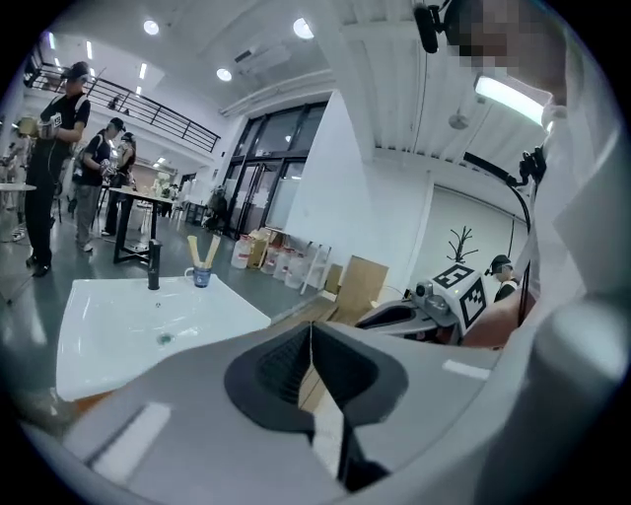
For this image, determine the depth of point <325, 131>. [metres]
The depth is 2.67 m.
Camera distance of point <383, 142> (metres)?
1.94 m, roughly.
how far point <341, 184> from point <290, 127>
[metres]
It's about 2.84 m.
